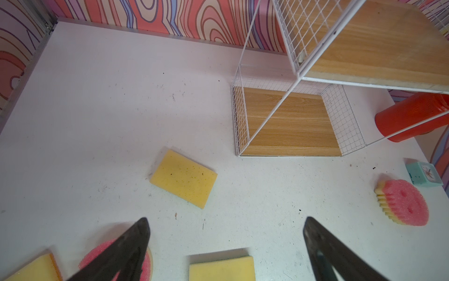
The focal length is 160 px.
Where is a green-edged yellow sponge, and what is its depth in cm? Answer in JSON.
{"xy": [183, 179], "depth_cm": 31.0}
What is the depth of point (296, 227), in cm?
33.8
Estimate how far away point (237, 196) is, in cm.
33.7
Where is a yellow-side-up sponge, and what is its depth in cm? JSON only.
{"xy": [222, 268], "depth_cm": 26.7}
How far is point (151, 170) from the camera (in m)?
0.324
